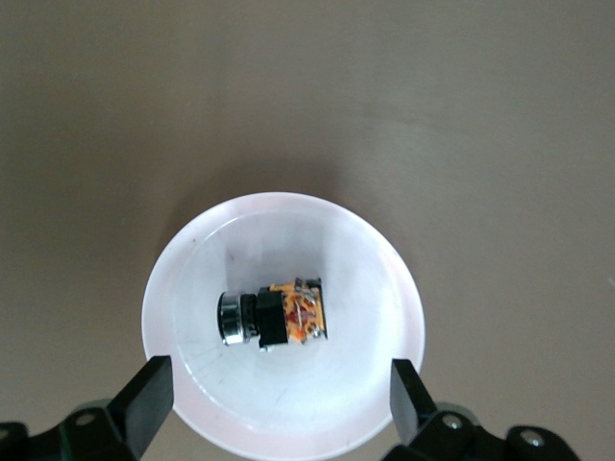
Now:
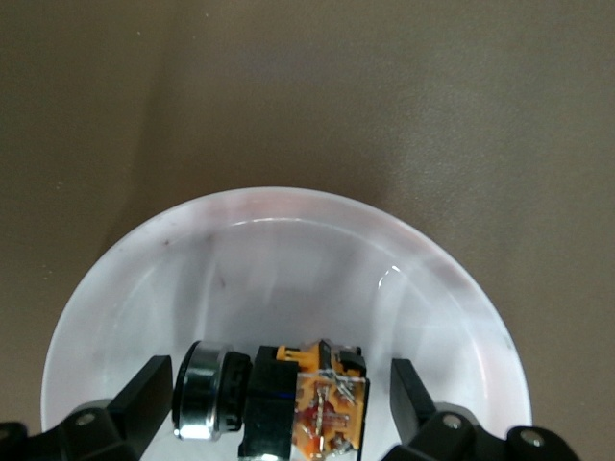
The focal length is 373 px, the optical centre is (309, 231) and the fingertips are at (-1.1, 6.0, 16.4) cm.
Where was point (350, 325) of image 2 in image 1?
[310, 264]
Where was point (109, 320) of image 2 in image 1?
[170, 293]
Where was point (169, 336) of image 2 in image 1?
[207, 295]
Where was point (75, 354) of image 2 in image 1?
[156, 319]
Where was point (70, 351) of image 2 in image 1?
[153, 318]
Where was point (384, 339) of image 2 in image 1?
[332, 268]
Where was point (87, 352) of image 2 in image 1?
[162, 317]
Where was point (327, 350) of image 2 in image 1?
[300, 282]
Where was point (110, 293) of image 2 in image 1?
[167, 277]
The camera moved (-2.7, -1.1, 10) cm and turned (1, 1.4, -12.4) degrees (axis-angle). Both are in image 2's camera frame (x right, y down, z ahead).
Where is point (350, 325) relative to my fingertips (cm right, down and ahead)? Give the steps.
Match in image 1: (310, 264)
Lens distortion: small
With the camera's turn undone = (310, 264) rotated by (-1, -1.4, 12.4) degrees = (293, 269)
Parallax in x = 293 - 350 = -57 px
Pixels from centre = 293 - 309 = -16 px
Depth = (focal length · move right - pixels from centre · move ahead) / parallax = (373 · (-2.7) - (-16) · 10) / (-57) = (-1007.1 - (-160)) / (-57) = -847.1 / (-57) = 14.9 cm
Right of the camera = (x - centre x) · depth / focal length = (350 - 309) · 14.9 / 373 = 1.6 cm
Down from the camera = (y - centre y) · depth / focal length = (325 - 231) · 14.9 / 373 = 3.8 cm
Offset = (right, down, depth) - fingertips = (1.6, 3.8, 14.9) - (-1.1, 6.0, 16.4) = (2.7, -2.2, -1.5) cm
Between the fingers? no
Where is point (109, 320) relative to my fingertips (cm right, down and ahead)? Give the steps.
Match in image 1: (170, 293)
Lens distortion: small
With the camera's turn undone = (170, 293) rotated by (-1, -1.4, 12.4) degrees = (148, 268)
Parallax in y = 268 - 320 = -52 px
Pixels from centre = 268 - 231 = 37 px
Depth = (focal length · move down - pixels from centre · move ahead) / parallax = (373 · (-1.1) - 37 · 10) / (-52) = (-410.3 - 370) / (-52) = -780.3 / (-52) = 15.0 cm
Right of the camera ≈ -8.2 cm
Down from the camera ≈ 3.6 cm
Offset = (right, down, depth) - fingertips = (-8.2, 3.6, 15.0) - (-1.1, 6.0, 16.4) = (-7.1, -2.4, -1.4) cm
Between the fingers? no
